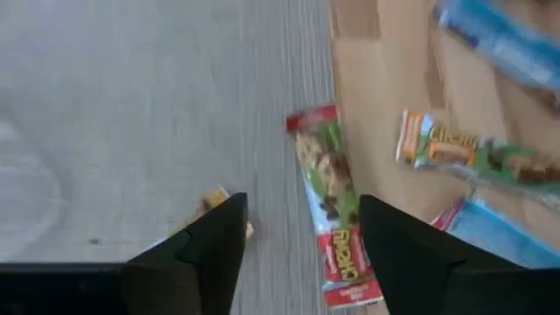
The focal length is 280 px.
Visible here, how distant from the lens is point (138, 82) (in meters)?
0.222

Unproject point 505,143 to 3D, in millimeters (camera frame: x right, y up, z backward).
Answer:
(163, 12, -204)

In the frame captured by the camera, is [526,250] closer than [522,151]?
Yes

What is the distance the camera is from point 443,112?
22.1 cm

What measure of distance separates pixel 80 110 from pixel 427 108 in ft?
0.885

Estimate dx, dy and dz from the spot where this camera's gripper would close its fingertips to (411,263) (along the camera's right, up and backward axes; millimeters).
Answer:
(23, -8, 37)

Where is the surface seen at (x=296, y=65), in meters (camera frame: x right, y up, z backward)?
(0.011, 0.077, -0.229)

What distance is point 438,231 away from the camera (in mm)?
75

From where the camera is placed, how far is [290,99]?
22.1cm

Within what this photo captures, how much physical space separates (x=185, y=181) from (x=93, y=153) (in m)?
0.073

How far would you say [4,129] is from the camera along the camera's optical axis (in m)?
0.210

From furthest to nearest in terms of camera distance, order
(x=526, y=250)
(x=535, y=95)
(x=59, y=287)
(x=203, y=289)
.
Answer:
(x=535, y=95) → (x=526, y=250) → (x=203, y=289) → (x=59, y=287)

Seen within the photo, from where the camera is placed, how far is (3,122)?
0.212 metres

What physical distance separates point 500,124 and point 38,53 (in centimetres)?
37.2

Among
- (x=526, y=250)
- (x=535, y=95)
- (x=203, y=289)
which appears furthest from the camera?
(x=535, y=95)

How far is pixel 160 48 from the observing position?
22.9 centimetres

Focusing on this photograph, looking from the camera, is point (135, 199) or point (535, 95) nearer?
point (135, 199)

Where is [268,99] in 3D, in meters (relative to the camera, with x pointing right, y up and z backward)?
(-0.011, 0.047, -0.221)

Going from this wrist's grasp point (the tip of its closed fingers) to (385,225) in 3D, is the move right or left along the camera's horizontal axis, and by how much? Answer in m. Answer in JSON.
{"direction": "right", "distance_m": 0.021}

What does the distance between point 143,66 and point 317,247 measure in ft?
0.633

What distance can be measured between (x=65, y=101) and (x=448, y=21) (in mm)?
317

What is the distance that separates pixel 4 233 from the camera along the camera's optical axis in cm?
19.3

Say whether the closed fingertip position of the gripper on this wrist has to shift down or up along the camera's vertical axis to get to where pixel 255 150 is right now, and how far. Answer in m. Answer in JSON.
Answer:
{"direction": "up", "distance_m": 0.026}

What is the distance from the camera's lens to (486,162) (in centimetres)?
19.9

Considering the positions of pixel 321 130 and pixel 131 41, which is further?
pixel 131 41

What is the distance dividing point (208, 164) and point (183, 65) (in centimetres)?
8.5

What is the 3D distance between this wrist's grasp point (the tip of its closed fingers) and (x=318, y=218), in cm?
8.2
